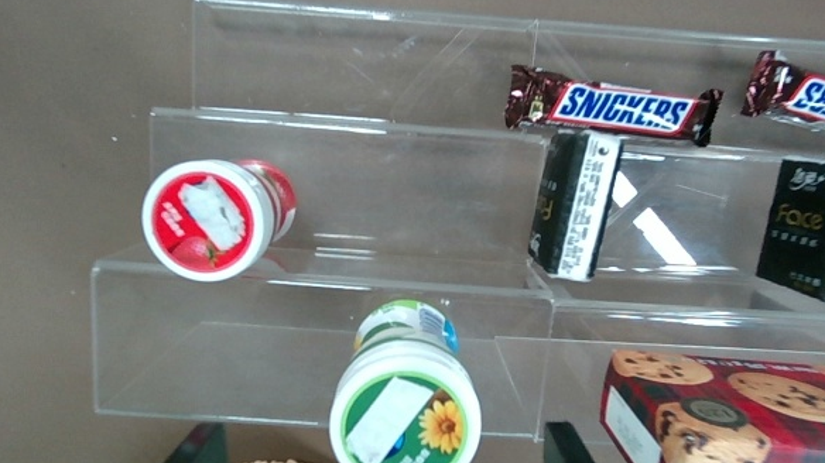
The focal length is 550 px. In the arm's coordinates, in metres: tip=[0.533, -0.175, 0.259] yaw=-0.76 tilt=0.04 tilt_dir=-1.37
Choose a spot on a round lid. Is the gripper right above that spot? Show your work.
Round lid: pixel (403, 414)
Spot straight below the gripper: (391, 378)
Error right in the picture ≈ 0.004 m
Error up in the picture ≈ -0.013 m
Picture right, in the arm's axes = (cos(yaw), sin(yaw)) = (cos(-0.76), sin(-0.76)) = (0.725, -0.689)
Picture up, in the arm's axes = (-sin(yaw), cos(yaw)) = (0.689, 0.725)
Move = error right · picture right + error up · picture up = 0.004 · (0.725, -0.689) + (-0.013) · (0.689, 0.725) = (-0.006, -0.012) m
Goal = tip + move = (0.533, -0.175) + (-0.006, -0.012) = (0.527, -0.187) m
Length of the move = √((-0.006)² + (-0.012)²) = 0.013 m
Lined up (within 0.02 m)? 0.013 < 0.02, so yes
